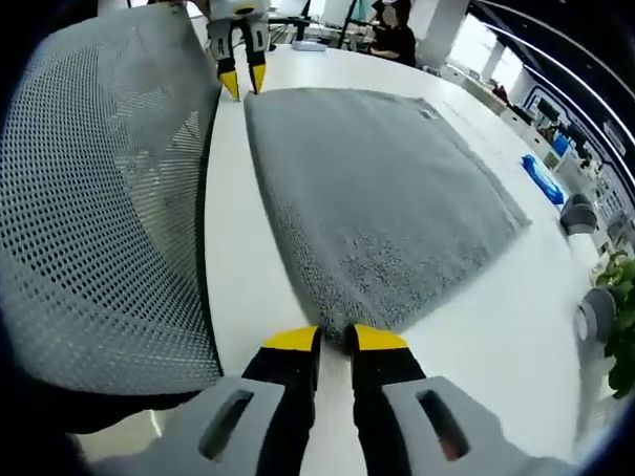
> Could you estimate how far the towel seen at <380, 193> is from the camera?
19.6 cm
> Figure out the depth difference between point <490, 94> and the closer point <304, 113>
155.9 cm
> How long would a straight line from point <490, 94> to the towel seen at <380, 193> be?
336.8 cm
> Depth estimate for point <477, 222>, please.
20.2 cm
